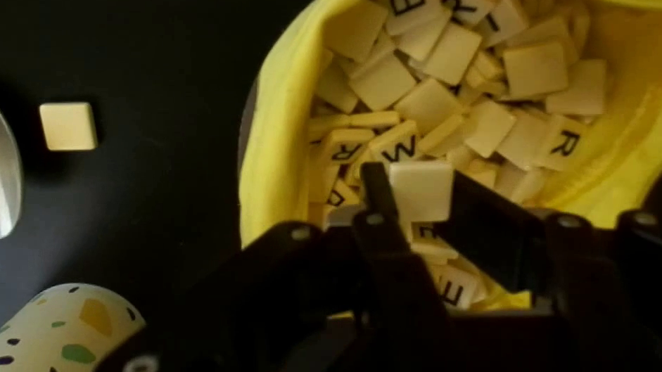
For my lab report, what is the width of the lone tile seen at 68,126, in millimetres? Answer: 20
